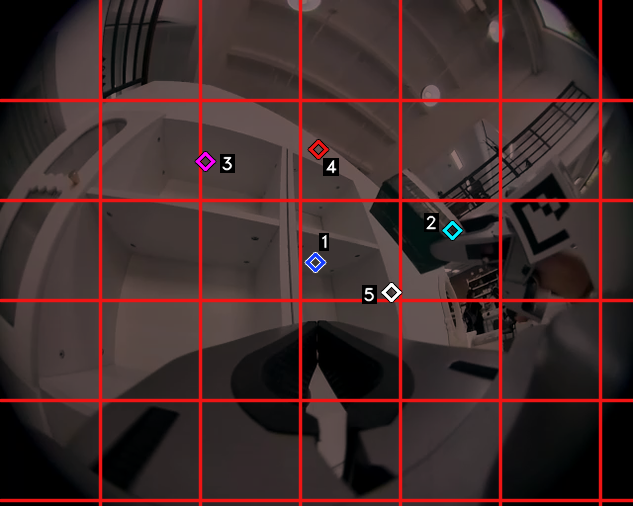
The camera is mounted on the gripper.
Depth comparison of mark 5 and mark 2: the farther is mark 5.
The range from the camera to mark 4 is 1.22 meters.
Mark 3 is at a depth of 0.39 meters.
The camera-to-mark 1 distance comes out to 0.44 meters.
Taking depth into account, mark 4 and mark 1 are 1.25 meters apart.
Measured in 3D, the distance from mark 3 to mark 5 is 0.70 meters.
